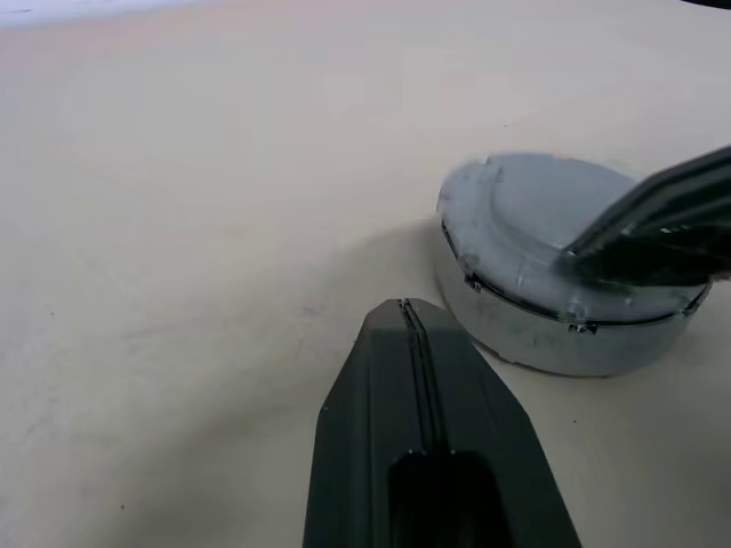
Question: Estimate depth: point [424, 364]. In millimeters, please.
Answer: 69

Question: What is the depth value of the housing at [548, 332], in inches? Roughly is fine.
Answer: 6

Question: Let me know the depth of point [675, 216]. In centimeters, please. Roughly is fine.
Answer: 12

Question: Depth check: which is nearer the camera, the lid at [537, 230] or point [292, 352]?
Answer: lid at [537, 230]

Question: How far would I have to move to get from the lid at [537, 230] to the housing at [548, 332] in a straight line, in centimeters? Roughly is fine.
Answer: 3

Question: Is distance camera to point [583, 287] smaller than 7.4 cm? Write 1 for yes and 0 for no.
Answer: 0

